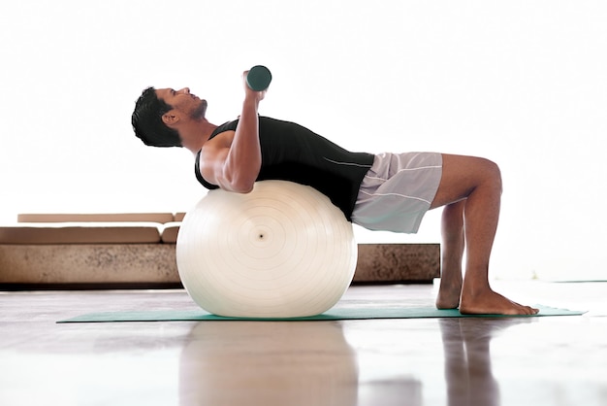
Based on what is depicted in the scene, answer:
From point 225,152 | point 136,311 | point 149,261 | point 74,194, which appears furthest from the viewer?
point 74,194

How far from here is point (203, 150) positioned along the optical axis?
2.24 metres

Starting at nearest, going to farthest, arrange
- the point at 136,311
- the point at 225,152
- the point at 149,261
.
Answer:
the point at 225,152, the point at 136,311, the point at 149,261

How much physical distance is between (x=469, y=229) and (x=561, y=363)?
98 centimetres

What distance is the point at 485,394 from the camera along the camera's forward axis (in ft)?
3.43

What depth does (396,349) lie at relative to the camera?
1542mm

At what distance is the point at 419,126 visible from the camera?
20.0ft

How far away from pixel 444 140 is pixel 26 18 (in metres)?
3.64

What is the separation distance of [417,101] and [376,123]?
1.37ft

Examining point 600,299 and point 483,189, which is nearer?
point 483,189

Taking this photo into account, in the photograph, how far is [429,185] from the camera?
2281mm

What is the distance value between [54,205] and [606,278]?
427cm

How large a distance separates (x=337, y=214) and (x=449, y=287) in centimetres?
54

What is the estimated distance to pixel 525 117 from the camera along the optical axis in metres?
6.14

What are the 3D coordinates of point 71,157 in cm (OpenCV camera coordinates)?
(-188, -37, 573)

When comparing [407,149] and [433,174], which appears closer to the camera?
[433,174]

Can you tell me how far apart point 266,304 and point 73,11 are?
4568 mm

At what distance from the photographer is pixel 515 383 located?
113cm

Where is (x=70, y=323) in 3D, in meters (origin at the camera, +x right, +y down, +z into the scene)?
(-0.72, 0.37, 2.18)

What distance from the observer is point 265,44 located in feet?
19.6

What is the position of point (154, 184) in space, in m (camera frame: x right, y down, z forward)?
(-1.21, -0.15, 5.74)

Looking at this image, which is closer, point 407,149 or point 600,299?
point 600,299

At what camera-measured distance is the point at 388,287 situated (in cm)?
429
